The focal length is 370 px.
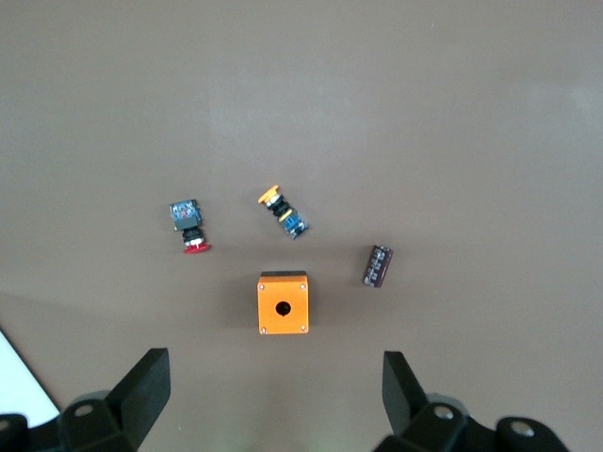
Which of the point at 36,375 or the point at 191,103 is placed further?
the point at 36,375

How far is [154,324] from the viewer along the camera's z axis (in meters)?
0.589

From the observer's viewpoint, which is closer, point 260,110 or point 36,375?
point 260,110

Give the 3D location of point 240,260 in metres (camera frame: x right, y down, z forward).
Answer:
(-0.099, 0.052, 0.575)

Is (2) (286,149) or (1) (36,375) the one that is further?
(1) (36,375)

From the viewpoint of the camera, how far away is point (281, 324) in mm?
529

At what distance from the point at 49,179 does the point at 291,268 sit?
393 mm

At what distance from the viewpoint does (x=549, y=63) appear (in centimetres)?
54.0

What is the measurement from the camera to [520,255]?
58.5cm

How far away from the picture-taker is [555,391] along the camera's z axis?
2.050ft

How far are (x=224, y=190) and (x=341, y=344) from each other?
312 mm

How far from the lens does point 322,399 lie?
24.31 inches

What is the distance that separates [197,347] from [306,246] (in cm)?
24.7

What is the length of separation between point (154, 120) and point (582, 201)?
67.7cm

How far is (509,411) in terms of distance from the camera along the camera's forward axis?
0.630 meters

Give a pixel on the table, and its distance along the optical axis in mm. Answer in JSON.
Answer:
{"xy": [273, 367], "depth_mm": 606}

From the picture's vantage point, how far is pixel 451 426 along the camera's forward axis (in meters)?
0.099

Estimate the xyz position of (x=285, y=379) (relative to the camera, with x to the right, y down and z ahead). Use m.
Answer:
(-0.032, 0.256, 0.610)
